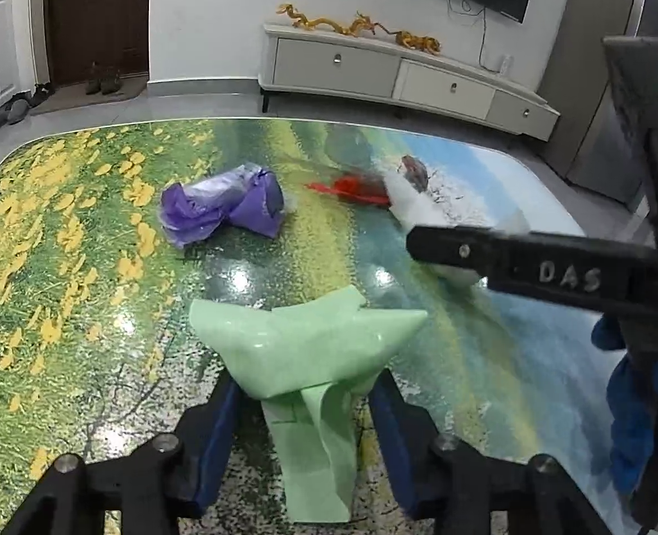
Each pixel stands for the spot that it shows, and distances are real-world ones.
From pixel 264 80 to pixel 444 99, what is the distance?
941 millimetres

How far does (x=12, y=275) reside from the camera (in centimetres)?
13.8

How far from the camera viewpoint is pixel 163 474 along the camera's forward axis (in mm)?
61

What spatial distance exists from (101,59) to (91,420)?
8.697 ft

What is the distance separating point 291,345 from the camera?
0.336 feet

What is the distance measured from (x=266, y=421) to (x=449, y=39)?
2.172 meters

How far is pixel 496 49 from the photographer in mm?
1674

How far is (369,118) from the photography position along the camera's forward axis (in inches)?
66.10

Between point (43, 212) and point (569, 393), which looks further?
point (43, 212)

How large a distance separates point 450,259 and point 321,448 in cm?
9.5

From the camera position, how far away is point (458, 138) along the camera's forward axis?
1776mm

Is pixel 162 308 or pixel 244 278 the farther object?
pixel 244 278

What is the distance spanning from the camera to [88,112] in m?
1.391

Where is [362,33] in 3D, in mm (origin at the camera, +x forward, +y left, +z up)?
(1479, -189, 1205)

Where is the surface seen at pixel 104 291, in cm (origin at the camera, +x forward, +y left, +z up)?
(14.7, 11.2, -1.1)

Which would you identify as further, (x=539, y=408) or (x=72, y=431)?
(x=539, y=408)

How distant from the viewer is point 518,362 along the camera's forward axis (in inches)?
6.42
